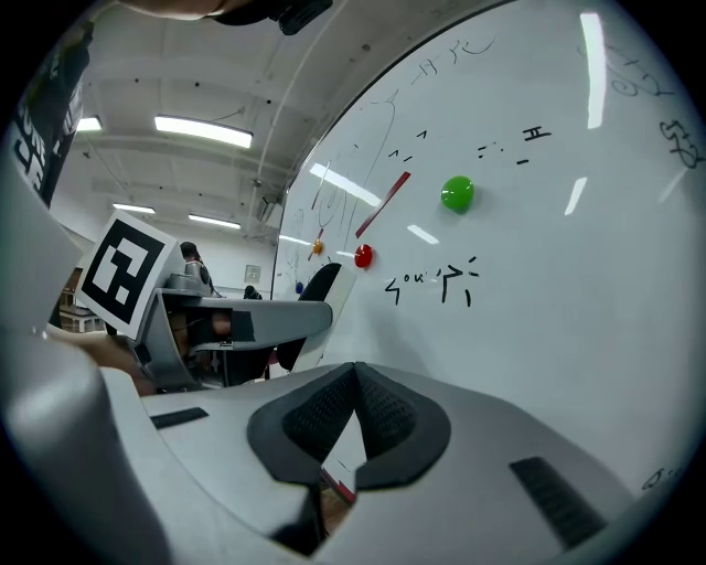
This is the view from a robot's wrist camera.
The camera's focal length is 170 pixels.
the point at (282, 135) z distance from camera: 181 cm
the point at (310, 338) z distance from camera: 13 cm
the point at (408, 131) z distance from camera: 17 cm
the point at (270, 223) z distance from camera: 316 cm
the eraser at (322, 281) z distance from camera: 16 cm
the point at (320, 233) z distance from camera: 33 cm
